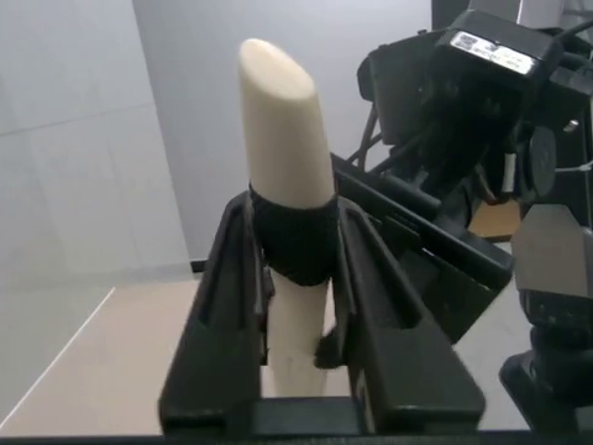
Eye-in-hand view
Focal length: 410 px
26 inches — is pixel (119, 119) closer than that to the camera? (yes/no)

no

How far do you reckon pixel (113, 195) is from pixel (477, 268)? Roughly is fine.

39 inches

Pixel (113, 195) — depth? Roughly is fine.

39 inches

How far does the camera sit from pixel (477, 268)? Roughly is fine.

8 inches

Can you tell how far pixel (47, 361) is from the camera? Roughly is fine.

27 inches

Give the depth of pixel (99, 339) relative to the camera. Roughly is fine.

30 inches

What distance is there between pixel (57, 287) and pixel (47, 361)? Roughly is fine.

5 inches

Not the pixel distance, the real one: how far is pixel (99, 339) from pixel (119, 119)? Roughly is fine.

23 inches

